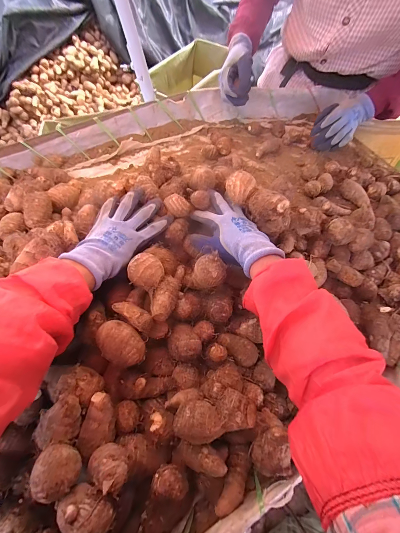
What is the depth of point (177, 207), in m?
0.450
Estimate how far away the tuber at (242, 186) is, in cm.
42.5
